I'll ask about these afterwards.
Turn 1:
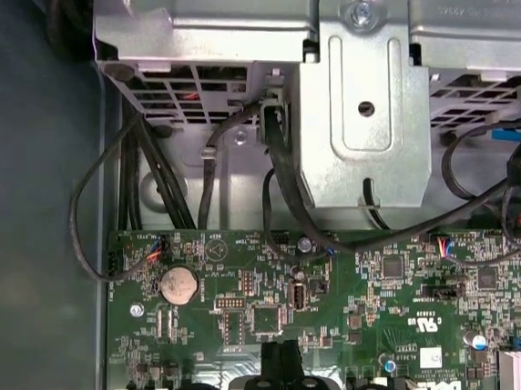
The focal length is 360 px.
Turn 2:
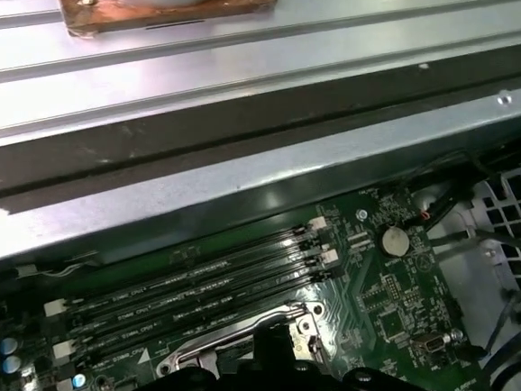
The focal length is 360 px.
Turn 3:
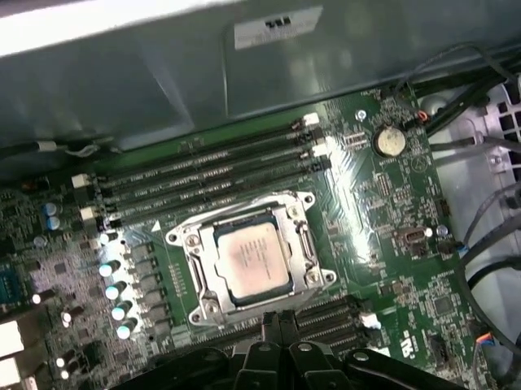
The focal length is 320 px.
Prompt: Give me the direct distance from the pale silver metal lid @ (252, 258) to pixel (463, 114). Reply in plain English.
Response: The pale silver metal lid @ (252, 258) and pixel (463, 114) sit about 20.1 cm from each other.

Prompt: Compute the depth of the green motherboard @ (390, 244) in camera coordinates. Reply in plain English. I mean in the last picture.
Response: The depth of the green motherboard @ (390, 244) is 22.8 cm.

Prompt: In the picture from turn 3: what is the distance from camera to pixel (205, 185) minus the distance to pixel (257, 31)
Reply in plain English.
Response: Along the optical axis, pixel (205, 185) is offset behind pixel (257, 31) by 10.6 cm.

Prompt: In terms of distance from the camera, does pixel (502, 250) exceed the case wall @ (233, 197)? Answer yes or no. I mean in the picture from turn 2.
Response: Yes

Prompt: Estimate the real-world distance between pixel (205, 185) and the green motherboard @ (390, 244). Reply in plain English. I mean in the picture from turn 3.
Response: The real-world distance between pixel (205, 185) and the green motherboard @ (390, 244) is approximately 13.6 cm.

